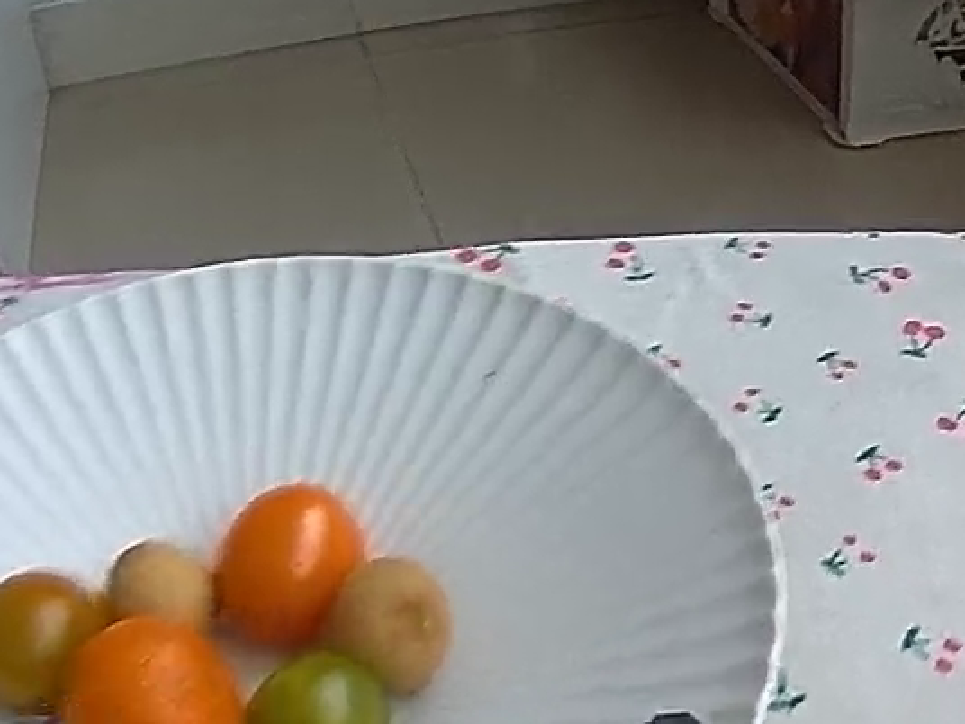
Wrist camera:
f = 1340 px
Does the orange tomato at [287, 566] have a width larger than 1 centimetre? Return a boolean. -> true
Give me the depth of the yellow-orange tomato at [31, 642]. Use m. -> about 0.259 metres
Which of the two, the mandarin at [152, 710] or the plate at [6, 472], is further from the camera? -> the plate
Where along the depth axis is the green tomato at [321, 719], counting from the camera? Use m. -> about 0.247 metres
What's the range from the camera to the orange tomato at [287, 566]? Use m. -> about 0.276 metres
